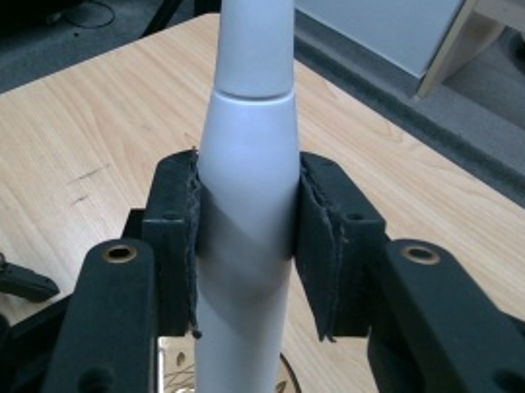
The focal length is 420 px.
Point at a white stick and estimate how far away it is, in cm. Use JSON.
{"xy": [247, 121], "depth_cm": 8.5}
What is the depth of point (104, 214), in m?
0.34
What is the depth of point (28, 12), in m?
1.46
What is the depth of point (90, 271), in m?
0.07
